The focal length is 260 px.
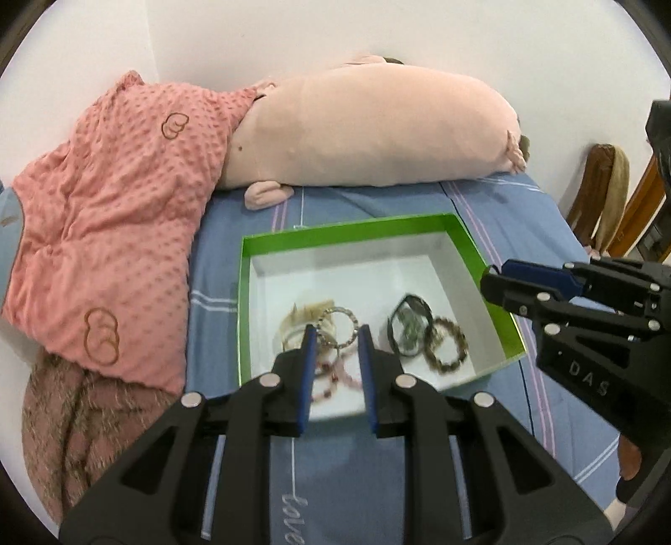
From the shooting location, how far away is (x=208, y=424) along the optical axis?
62mm

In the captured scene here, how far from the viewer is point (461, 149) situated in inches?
15.27

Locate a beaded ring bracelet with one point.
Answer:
(342,329)

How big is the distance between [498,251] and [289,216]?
0.355m

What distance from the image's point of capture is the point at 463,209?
0.433 m

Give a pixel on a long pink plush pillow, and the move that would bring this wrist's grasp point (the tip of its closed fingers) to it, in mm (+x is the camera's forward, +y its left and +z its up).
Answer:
(378, 130), offset (241, -69, 256)

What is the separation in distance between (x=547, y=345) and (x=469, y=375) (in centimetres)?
22.5

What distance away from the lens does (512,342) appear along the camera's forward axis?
0.221 m

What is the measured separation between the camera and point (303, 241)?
0.310m

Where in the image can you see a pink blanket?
(108, 235)

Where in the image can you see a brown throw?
[71,415]

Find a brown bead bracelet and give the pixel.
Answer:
[449, 346]

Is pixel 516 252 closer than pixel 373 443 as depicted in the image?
No

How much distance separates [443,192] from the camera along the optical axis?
0.459 metres

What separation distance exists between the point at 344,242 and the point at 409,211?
0.164m

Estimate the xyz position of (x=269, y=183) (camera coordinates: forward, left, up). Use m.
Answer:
(0.407, 0.112, 0.141)

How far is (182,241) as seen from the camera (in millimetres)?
329

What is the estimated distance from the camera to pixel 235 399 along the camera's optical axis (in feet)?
0.221

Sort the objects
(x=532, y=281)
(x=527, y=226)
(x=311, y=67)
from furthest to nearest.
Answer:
(x=311, y=67), (x=527, y=226), (x=532, y=281)

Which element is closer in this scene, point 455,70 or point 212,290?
point 212,290

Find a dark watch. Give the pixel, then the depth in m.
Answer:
(409, 325), 0.291 m

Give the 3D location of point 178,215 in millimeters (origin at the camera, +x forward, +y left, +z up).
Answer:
(334, 238, 79)

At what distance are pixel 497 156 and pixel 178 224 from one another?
22.84 inches
